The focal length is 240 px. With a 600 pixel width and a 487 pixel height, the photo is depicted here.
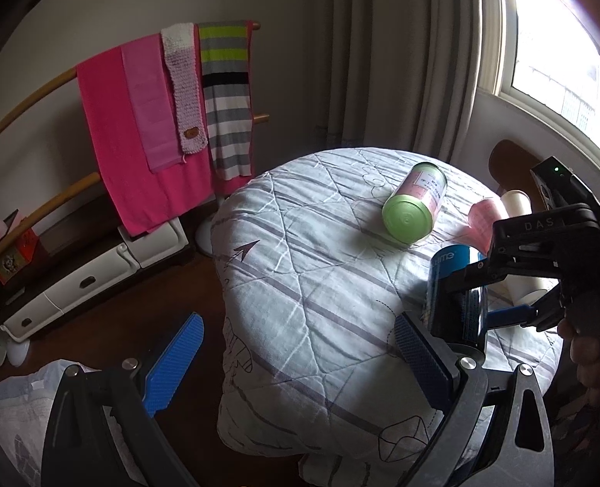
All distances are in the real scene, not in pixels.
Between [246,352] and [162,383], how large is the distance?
13.7 cm

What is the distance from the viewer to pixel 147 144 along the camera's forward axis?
2.310ft

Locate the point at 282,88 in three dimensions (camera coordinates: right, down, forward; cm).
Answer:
(-10.0, -88.7, 114.9)

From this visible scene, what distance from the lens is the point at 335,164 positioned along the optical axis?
418mm

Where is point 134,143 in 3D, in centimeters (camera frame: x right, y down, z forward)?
(-61.3, -37.4, 67.1)

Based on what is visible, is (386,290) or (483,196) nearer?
(386,290)

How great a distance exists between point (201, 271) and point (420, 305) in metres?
1.085

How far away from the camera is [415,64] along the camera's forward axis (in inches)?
25.45

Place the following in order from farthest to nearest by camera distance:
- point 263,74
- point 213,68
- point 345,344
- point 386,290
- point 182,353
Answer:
point 263,74, point 213,68, point 386,290, point 345,344, point 182,353

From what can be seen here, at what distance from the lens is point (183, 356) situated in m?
0.083

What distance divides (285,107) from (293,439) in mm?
1452

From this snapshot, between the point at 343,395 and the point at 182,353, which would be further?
the point at 343,395

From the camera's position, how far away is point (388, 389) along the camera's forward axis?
15.4cm

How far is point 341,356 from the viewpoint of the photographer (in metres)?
0.178

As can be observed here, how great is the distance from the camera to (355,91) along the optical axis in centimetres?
96.5

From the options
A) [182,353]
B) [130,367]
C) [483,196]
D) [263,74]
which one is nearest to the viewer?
[130,367]

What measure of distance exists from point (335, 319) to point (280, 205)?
0.180 m

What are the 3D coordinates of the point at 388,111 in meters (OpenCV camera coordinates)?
(0.407, -0.603, 0.915)

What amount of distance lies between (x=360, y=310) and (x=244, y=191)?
25.4cm

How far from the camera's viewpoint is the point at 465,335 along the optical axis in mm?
128

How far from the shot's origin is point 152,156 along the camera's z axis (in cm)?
74.0

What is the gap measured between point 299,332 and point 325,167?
0.993 feet

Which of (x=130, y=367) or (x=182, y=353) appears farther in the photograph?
(x=182, y=353)
